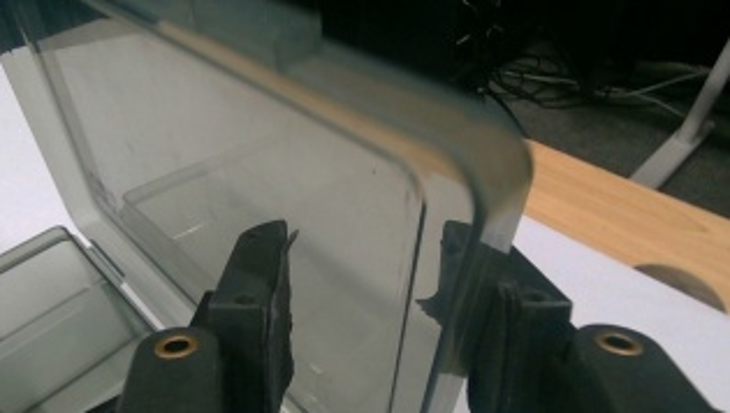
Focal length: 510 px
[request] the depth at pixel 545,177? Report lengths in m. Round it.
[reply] roughly 0.35 m
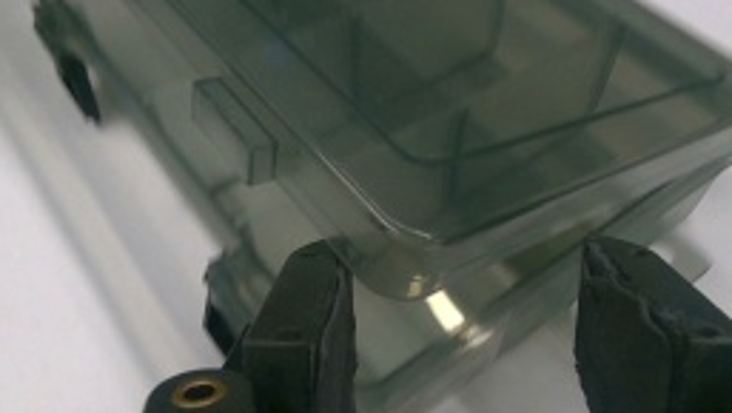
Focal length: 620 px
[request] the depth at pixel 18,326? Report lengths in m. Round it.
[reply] roughly 0.17 m
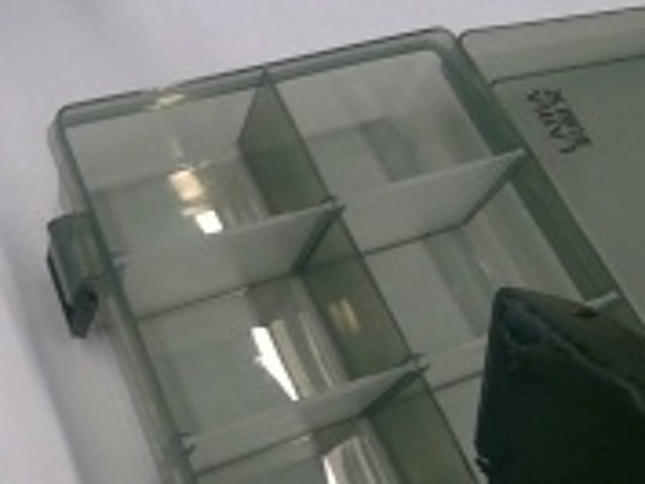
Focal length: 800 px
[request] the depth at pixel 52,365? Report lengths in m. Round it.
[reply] roughly 0.22 m
